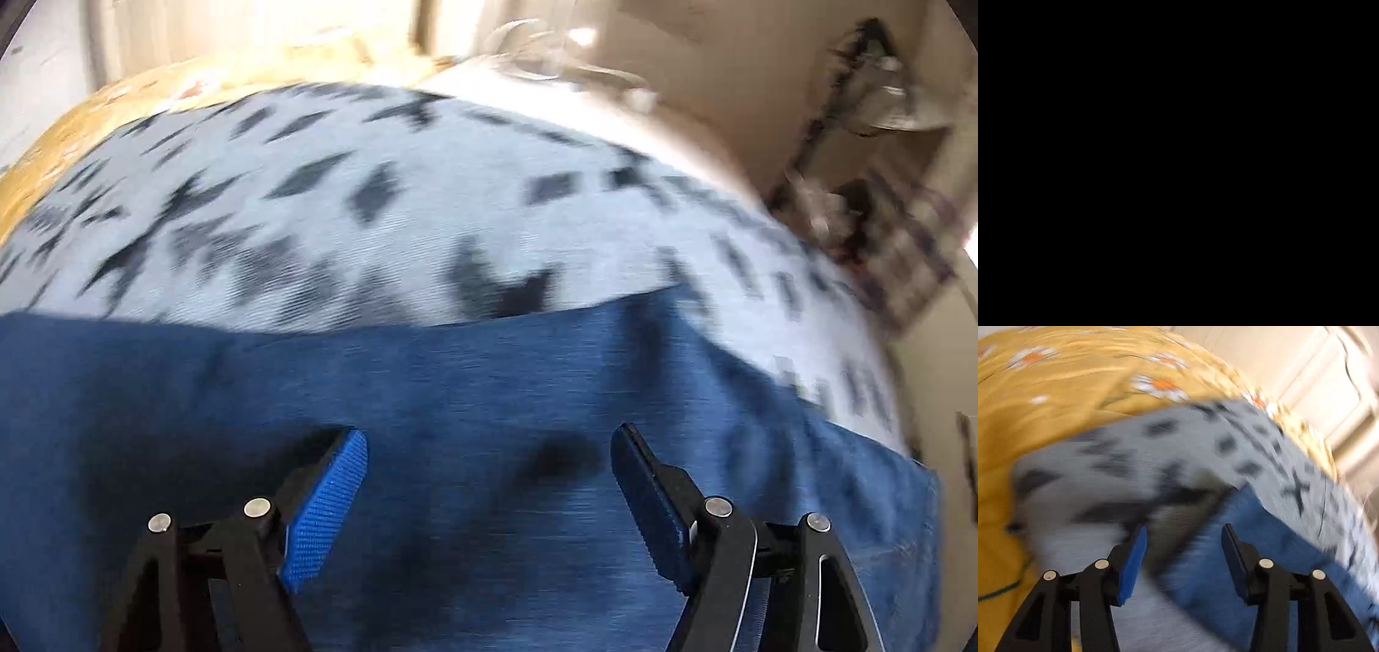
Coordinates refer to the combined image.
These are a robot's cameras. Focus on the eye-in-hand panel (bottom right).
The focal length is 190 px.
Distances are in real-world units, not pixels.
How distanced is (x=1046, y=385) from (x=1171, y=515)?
1.091 feet

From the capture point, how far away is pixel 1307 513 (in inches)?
10.39

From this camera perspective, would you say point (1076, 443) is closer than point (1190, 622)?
No

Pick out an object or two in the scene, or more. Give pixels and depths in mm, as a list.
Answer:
- pants (1278, 540): 191 mm

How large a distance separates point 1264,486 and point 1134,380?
343 millimetres

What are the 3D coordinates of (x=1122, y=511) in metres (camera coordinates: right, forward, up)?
(-0.051, 0.164, -0.021)

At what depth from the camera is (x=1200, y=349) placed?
2.565ft

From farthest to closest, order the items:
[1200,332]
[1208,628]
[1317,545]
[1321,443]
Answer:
[1200,332] → [1321,443] → [1317,545] → [1208,628]

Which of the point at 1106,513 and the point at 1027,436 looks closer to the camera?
the point at 1106,513

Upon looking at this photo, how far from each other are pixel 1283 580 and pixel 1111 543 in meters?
0.129

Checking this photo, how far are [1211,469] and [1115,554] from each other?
0.571 ft

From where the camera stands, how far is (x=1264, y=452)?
12.22 inches

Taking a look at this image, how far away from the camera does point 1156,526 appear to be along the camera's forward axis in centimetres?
16.8

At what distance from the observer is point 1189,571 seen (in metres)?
0.147

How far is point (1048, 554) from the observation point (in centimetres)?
11.7

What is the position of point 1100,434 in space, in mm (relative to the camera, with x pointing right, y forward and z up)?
(-96, 206, 65)

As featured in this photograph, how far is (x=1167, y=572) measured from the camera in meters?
0.146

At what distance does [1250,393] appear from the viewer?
0.651 meters
